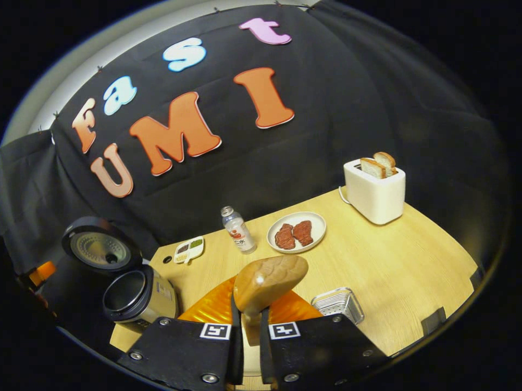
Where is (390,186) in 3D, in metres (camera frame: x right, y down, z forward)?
(0.346, -0.029, 0.369)

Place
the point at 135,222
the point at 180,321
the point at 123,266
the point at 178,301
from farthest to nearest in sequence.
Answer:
the point at 135,222 > the point at 178,301 > the point at 123,266 > the point at 180,321

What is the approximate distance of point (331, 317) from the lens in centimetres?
6.6

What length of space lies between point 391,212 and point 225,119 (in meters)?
0.679

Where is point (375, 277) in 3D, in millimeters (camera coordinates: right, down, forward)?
(268, 208, 294)

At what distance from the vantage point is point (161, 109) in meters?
0.554

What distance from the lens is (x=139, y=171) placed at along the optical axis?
66.9cm

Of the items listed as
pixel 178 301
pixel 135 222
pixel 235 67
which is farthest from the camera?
pixel 135 222

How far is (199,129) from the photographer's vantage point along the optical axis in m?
0.622

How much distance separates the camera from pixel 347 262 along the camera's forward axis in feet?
1.234

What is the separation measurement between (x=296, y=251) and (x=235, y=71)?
76.8cm

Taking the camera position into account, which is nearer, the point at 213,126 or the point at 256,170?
the point at 213,126

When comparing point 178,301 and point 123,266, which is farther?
point 178,301

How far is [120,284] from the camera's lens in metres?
0.342

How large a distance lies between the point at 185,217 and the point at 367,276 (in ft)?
2.675

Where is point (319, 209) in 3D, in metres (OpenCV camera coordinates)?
(0.231, 0.064, 0.666)

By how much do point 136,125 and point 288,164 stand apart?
70.6cm

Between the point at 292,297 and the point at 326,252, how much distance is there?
39.2 centimetres

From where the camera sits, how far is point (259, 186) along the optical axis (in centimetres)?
75.3

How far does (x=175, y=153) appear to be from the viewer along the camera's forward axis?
0.659 m

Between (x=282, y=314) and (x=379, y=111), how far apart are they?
0.928m

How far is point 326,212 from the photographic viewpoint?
0.630 metres

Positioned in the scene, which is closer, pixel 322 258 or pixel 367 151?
pixel 322 258
